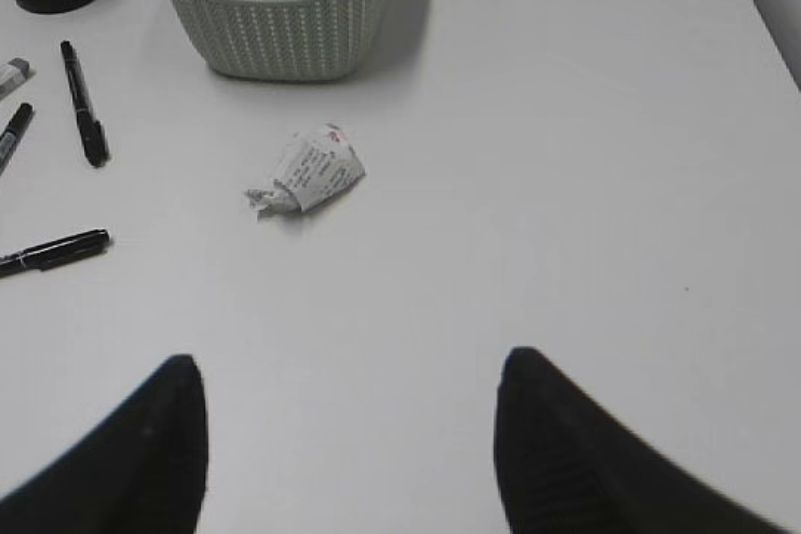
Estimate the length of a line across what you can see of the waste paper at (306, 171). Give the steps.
True span ≈ 7.3 cm
Edge pixels: (251, 203), (353, 145)
Span in pixels = √((353 − 251)² + (203 − 145)²) = 117 px
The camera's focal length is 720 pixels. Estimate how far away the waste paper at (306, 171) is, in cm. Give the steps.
Distance from the camera = focal length × true span / span in pixels = 720 × 7.3 / 117 = 44.9 cm
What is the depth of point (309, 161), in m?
0.429
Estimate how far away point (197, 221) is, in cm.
44.2
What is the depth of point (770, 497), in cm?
32.4
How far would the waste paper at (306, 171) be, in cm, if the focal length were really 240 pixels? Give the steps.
Distance from the camera = focal length × true span / span in pixels = 240 × 7.3 / 117 = 15.0 cm
